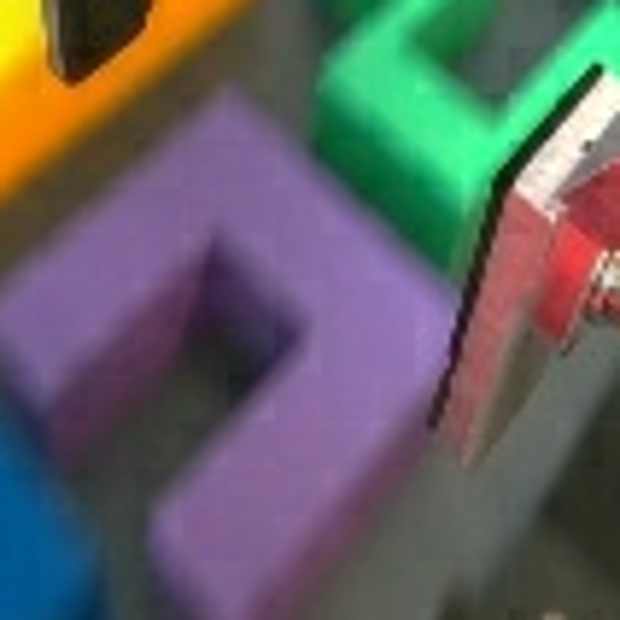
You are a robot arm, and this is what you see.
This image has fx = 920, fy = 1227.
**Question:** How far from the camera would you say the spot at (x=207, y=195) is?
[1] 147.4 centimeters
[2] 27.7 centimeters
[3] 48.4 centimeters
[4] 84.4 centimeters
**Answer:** 2

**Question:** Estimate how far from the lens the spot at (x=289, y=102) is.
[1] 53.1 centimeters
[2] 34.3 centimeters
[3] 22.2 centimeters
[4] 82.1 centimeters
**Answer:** 2

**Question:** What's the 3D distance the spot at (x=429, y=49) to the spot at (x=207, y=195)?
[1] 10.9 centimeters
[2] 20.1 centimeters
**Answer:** 1

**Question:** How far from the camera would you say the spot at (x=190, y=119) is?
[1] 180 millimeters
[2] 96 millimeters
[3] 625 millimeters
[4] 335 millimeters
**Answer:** 4

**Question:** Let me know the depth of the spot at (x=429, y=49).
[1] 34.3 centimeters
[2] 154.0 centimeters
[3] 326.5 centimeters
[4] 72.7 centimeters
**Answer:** 1

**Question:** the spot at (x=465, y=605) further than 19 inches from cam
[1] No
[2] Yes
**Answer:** 1

